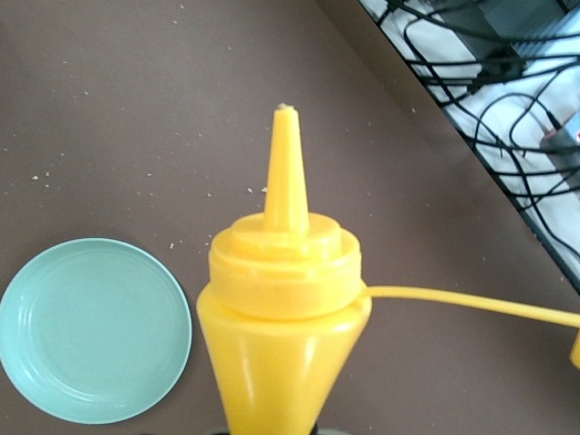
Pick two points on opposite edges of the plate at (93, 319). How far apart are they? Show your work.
True size ~ 19.8 cm
Edge pixels: (94, 238), (94, 423)
Size in the image = 423 - 238 = 185 px
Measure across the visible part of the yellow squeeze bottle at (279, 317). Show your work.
True size ~ 4.0 cm
Edge pixels: (207, 285), (351, 349)
Size in the image = sqrt((351 - 207)**2 + (349 - 285)**2) = 158 px
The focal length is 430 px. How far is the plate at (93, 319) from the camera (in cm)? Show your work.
Depth = focal length * true size / size in the image = 430 * 19.8 / 185 = 46.0 cm
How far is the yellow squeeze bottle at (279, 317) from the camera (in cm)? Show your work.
Depth = focal length * true size / size in the image = 430 * 4.0 / 158 = 10.9 cm
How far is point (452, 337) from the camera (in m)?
0.523
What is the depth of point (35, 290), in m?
0.453
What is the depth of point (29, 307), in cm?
45.4
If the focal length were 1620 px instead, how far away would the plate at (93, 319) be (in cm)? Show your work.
Depth = focal length * true size / size in the image = 1620 * 19.8 / 185 = 173.4 cm
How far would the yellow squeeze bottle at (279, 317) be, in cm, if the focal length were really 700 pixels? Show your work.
Depth = focal length * true size / size in the image = 700 * 4.0 / 158 = 17.7 cm
